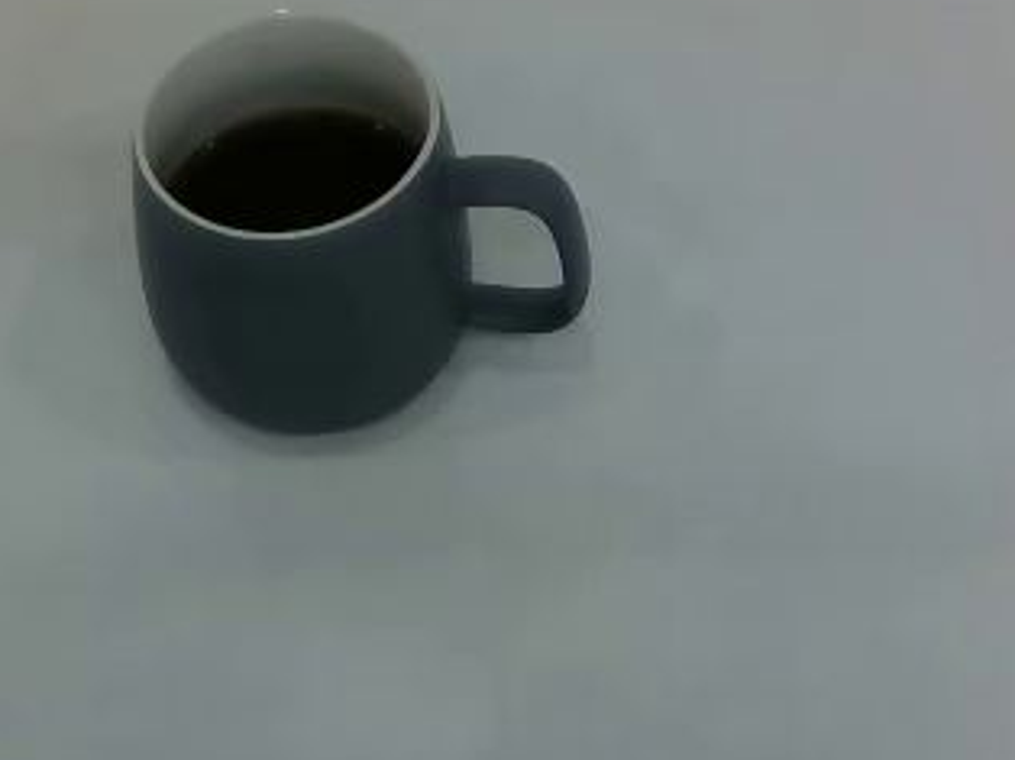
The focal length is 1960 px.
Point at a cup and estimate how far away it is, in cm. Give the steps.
Pixel: (299, 299)
Edges: (243, 26), (426, 386)
Span in the image = sqrt((426 - 243)**2 + (386 - 26)**2) = 404 px
Actual span ~ 10.8 cm
Distance from the camera = focal length * actual span / span in the image = 1960 * 10.8 / 404 = 52.4 cm
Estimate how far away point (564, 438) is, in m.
0.55
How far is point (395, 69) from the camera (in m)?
0.52
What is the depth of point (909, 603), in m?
0.52
